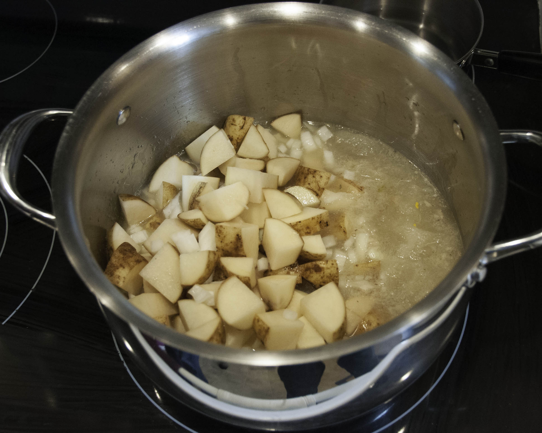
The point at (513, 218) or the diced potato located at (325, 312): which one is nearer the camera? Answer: The diced potato located at (325, 312) is closer to the camera.
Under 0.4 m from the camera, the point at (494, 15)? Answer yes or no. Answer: no
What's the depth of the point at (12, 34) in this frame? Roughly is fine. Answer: Maybe 61 cm.
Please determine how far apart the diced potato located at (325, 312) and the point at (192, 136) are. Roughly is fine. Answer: Looks like 20 cm.
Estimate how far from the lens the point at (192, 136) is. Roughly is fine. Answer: Somewhere near 55 cm.
